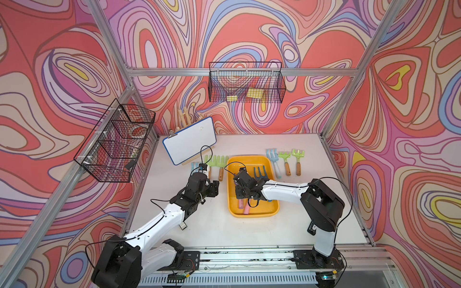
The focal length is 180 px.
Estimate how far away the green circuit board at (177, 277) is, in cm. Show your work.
True size: about 8.7 cm
Endpoints: (167, 279), (187, 275)
Size in pixels = sqrt((187 - 167)^2 + (279 - 275)^2) = 20 px
Depth = focal length * true size / size in pixels = 180 * 8.7 / 20 = 78.3 cm
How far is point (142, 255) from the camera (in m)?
0.43
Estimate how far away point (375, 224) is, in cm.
82.9
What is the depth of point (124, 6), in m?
0.72
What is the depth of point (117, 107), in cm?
81.0
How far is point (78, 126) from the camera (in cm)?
64.3
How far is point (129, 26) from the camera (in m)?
0.77
